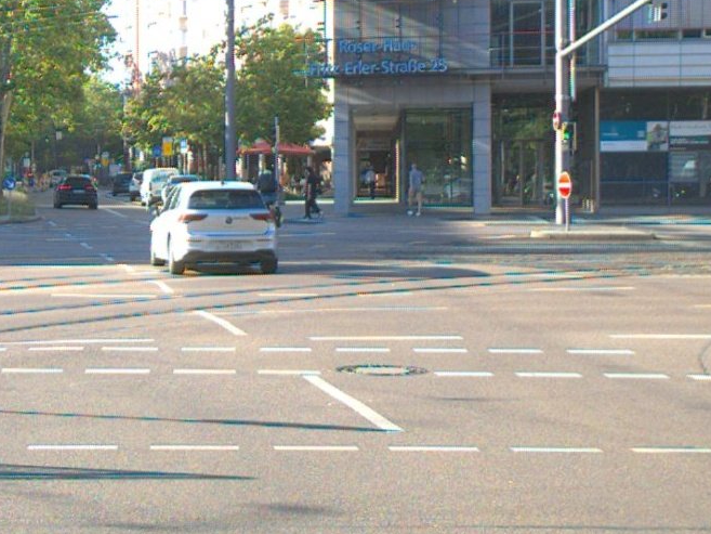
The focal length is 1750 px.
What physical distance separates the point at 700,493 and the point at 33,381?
589cm

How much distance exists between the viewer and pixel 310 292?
23.3 meters

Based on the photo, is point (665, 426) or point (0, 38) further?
point (0, 38)

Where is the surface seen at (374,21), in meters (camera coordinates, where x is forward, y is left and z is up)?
(64.53, -0.73, 8.64)

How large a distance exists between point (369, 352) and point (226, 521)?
7.74 m

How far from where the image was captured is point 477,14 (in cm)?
6347

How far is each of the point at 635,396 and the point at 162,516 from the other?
5.62 metres

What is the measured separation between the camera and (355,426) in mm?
11050

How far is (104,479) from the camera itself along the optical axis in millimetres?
8911

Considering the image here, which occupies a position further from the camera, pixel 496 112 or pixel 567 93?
pixel 496 112

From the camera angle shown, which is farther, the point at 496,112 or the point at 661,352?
the point at 496,112

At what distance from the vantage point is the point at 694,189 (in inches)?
2510

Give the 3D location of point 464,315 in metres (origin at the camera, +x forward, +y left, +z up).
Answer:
(19.45, -1.19, -0.50)

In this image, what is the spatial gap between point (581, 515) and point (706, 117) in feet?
186

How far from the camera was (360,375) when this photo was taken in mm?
13925

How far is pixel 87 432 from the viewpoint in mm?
10598

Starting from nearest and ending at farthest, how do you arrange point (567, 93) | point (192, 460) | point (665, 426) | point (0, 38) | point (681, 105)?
point (192, 460), point (665, 426), point (567, 93), point (681, 105), point (0, 38)

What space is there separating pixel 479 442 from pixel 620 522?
2439 mm

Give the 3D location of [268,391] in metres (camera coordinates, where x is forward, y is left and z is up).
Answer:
(12.84, 0.63, -0.87)

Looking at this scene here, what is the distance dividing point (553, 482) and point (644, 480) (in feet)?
1.66

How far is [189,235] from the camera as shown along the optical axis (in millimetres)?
27145

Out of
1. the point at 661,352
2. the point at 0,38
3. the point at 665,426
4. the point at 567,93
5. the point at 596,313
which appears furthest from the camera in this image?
the point at 0,38

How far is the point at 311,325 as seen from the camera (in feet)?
60.0
